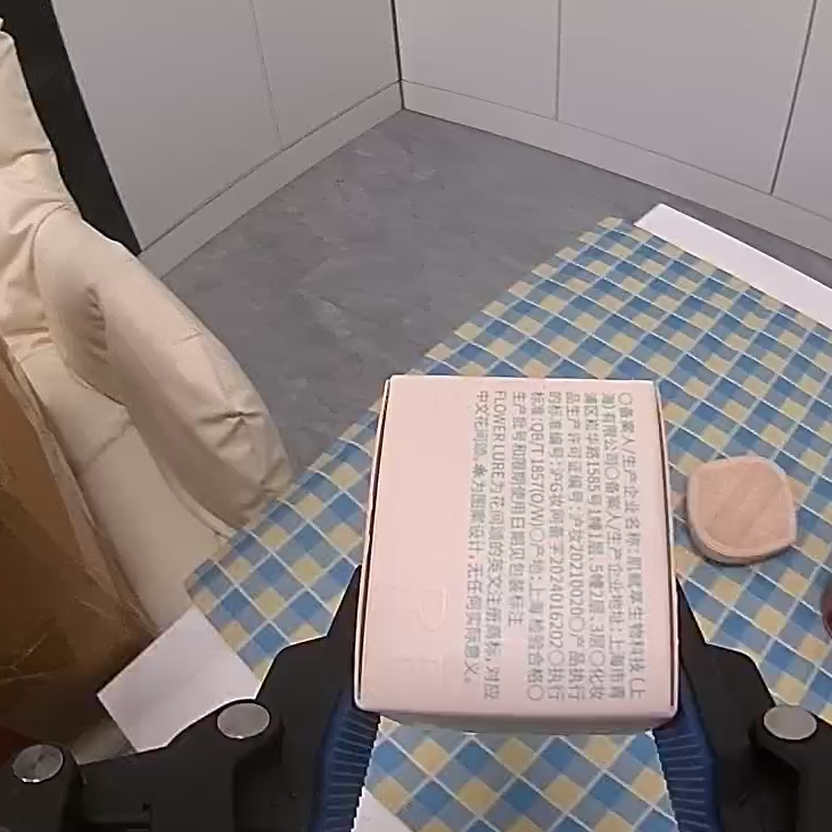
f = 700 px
To pick up the box at [519, 582], how wide is it across, in cm? A rough figure will do.
Answer: Approximately 4 centimeters.
Estimate depth: the box at [519, 582]. Report lengths in cm. A rough figure will do.
Answer: That's 9 centimeters.
